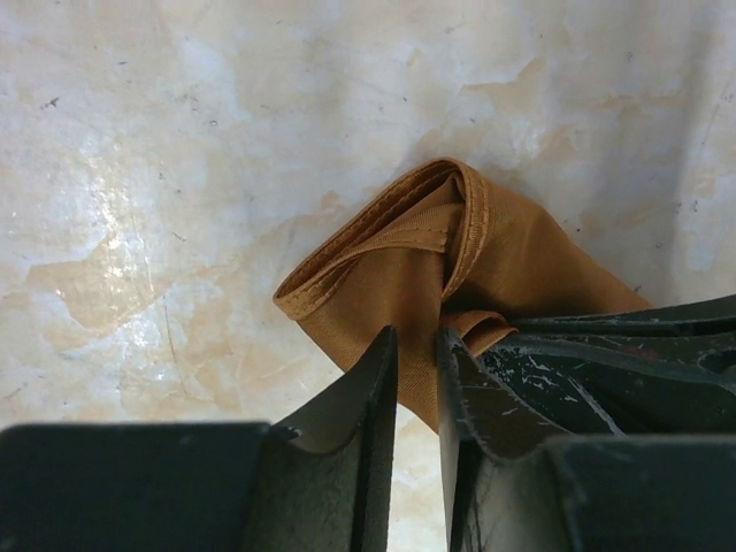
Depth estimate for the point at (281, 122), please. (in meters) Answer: 0.158
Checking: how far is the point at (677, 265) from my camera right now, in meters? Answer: 0.182
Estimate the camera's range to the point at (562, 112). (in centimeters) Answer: 16.2
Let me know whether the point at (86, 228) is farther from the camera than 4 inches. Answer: yes
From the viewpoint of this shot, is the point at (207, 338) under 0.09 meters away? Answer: no
